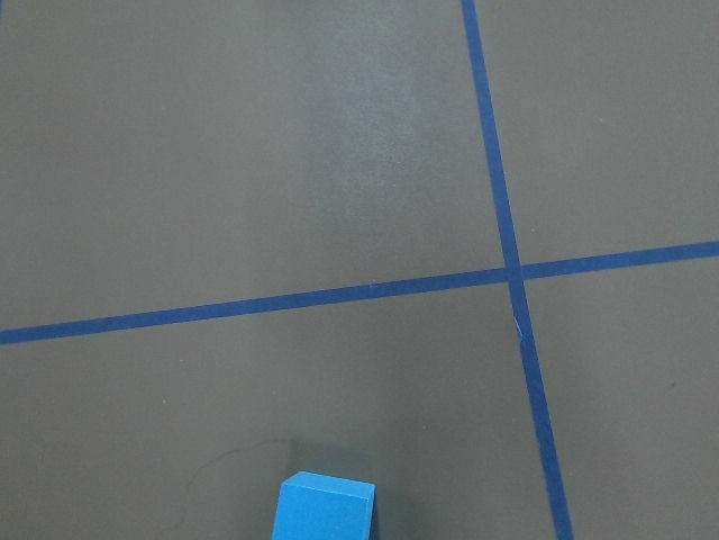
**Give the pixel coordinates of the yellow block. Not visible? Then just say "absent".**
absent

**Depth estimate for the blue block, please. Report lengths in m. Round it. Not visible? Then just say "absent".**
0.24 metres

